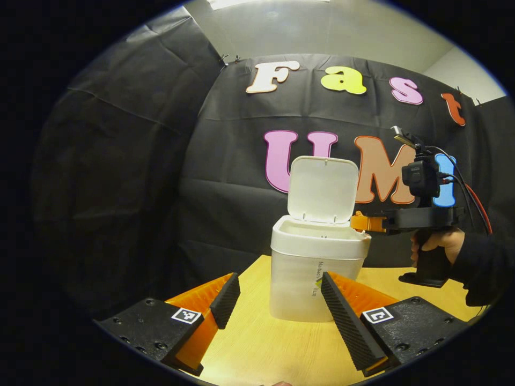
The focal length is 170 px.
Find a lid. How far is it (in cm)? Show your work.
Location: (323, 177)
Edges: (289, 186), (356, 192)
Apparent size = √((356 - 289)² + (192 - 186)²) = 67 px
Physical size ≈ 19.1 cm
Distance = focal length · physical size / apparent size = 170 · 19.1 / 67 = 48.5 cm
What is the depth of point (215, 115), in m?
0.73
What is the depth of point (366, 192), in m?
0.61
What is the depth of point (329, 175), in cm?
44.6
